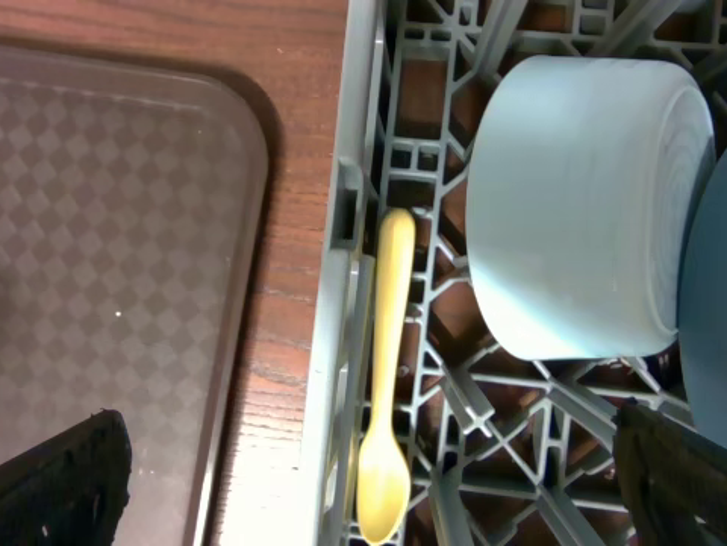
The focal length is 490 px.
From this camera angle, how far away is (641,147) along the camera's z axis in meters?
0.140

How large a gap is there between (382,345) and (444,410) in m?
0.045

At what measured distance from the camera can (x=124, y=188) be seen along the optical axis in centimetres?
27.2

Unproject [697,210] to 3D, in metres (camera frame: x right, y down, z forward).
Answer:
(0.120, -0.022, 0.175)

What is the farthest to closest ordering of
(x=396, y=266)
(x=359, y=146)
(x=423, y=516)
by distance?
(x=423, y=516), (x=396, y=266), (x=359, y=146)

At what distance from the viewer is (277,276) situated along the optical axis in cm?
26.7

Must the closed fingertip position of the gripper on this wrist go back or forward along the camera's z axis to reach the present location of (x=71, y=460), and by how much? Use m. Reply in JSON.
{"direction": "back", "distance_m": 0.018}

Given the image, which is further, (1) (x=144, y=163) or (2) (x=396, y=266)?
(1) (x=144, y=163)

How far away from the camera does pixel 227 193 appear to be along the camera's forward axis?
10.53 inches

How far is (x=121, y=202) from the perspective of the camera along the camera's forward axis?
0.892 feet

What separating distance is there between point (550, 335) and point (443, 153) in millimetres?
116

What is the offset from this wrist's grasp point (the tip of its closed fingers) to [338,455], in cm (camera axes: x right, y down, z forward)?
(-0.9, 3.9, 10.2)

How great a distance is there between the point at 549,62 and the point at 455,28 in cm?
9.6

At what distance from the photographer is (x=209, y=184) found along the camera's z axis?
0.268m

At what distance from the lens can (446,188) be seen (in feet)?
0.802

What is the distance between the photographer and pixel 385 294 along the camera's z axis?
9.39 inches

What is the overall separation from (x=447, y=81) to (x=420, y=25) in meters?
0.032

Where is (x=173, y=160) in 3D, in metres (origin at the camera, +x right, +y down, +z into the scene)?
(-0.105, -0.062, 0.270)

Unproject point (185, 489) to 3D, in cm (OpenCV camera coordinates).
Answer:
(-9.7, 11.8, 26.7)

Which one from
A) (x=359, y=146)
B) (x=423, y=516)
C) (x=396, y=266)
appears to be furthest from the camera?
(x=423, y=516)

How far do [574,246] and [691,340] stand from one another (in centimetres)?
5.8

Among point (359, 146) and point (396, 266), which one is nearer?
point (359, 146)

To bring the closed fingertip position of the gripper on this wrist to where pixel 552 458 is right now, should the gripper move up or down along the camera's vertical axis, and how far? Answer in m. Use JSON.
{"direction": "down", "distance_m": 0.058}

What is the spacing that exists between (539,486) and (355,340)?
0.403 feet

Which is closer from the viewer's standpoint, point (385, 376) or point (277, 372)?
point (385, 376)

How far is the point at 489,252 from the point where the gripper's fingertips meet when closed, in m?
0.084

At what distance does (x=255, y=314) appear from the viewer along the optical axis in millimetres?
268
